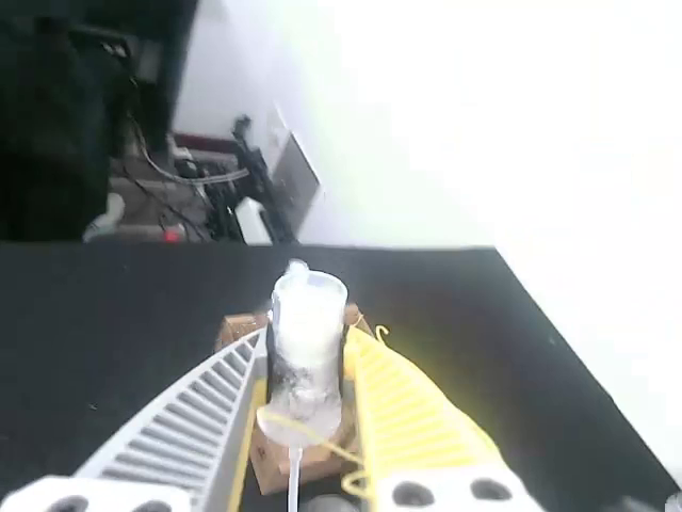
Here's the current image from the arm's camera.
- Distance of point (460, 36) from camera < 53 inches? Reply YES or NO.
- YES
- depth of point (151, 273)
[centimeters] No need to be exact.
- approximately 54 centimeters
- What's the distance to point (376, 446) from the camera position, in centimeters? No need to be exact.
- approximately 9 centimeters
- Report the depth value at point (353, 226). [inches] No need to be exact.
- approximately 50 inches
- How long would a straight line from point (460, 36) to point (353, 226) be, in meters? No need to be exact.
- approximately 0.52 meters
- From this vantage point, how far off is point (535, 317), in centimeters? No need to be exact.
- approximately 75 centimeters
